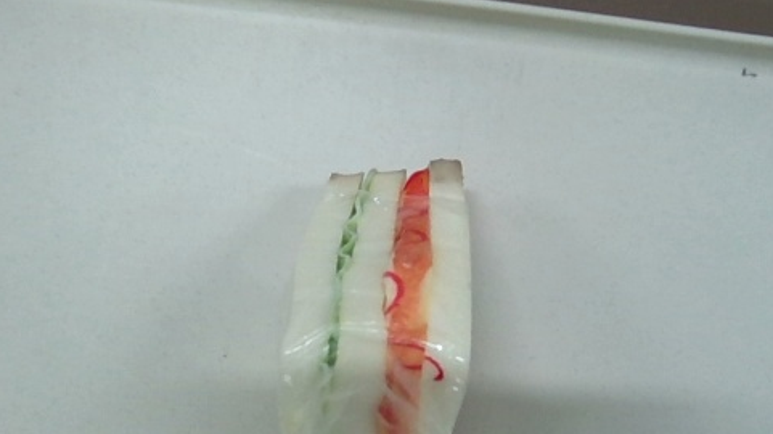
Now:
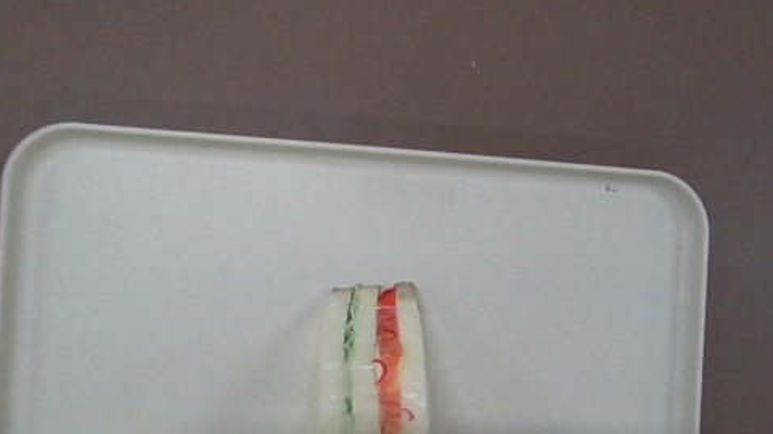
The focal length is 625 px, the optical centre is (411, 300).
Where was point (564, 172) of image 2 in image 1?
[684, 44]
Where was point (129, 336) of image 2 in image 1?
[50, 260]
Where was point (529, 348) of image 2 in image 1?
[622, 297]
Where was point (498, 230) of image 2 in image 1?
[585, 126]
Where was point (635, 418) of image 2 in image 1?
[766, 402]
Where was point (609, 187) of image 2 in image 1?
[748, 69]
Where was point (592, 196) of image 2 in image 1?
[721, 82]
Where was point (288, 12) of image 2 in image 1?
out of view
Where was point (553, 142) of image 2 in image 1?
[669, 0]
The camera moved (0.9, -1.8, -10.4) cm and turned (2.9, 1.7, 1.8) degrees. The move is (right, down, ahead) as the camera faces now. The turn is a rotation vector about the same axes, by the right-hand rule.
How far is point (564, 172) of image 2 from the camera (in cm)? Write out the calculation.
Match in image 1: (684, 44)
Lens distortion: small
With the camera's turn undone = (684, 44) rotated by (-2.9, -1.7, -1.8) degrees = (650, 75)
Parallax in y = 75 - 172 = -97 px
Pixels from centre = 75 - 300 = -225 px
Depth = (focal length * move down - pixels from centre * move ahead) / parallax = (625 * (-1.8) - (-225) * (-10.4)) / (-97) = (-1125 - 2340) / (-97) = -3465 / (-97) = 35.7 cm
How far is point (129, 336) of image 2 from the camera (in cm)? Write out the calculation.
Match in image 1: (50, 260)
Lens distortion: small
With the camera's turn undone = (50, 260) rotated by (-2.9, -1.7, -1.8) degrees = (25, 303)
Parallax in x = 25 - 129 = -104 px
Pixels from centre = 25 - 411 = -386 px
Depth = (focal length * move right - pixels from centre * move ahead) / parallax = (625 * 0.9 - (-386) * (-10.4)) / (-104) = (562.5 - 4014.4) / (-104) = -3451.9 / (-104) = 33.2 cm
